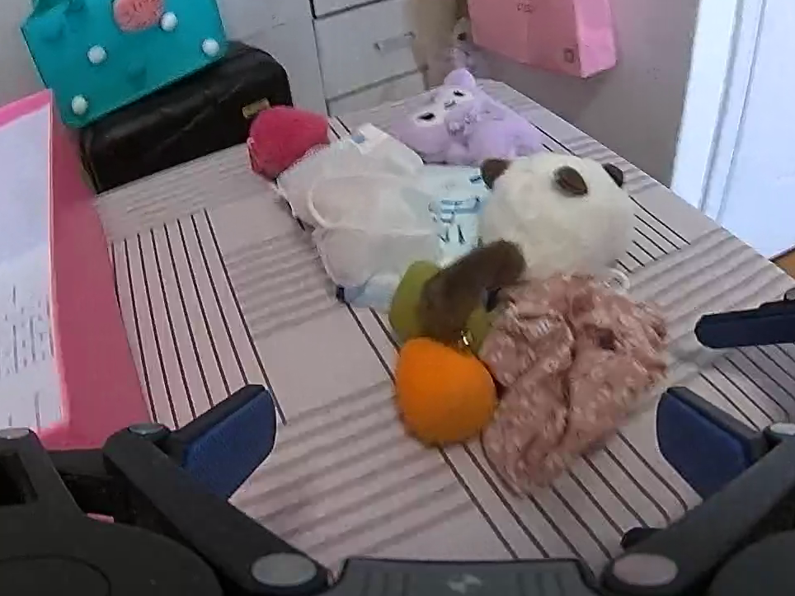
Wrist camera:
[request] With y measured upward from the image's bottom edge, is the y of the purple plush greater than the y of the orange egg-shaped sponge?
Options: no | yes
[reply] yes
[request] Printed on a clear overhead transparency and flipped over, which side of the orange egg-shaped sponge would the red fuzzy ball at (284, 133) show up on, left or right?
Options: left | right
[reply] right
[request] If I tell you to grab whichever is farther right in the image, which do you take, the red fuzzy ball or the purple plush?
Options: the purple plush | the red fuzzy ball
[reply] the purple plush
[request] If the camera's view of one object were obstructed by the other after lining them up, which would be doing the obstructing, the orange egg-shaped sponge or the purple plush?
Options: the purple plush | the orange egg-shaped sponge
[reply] the orange egg-shaped sponge
